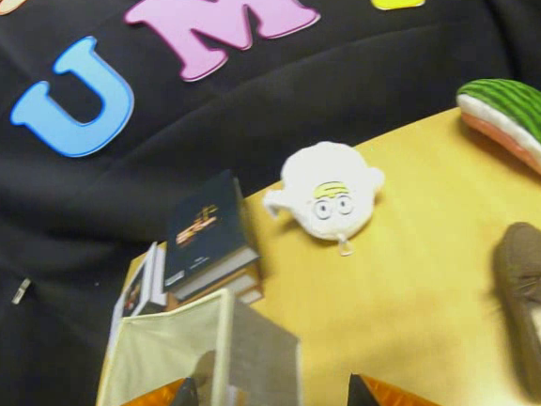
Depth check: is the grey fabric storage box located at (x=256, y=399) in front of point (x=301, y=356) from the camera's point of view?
yes
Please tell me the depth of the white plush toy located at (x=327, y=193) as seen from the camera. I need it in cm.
~45.2 cm
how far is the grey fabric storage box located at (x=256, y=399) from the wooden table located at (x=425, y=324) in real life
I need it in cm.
~22.1 cm
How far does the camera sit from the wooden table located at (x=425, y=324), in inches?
~12.1 in
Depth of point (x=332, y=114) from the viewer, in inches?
~29.3 in
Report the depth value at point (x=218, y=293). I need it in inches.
~11.8 in
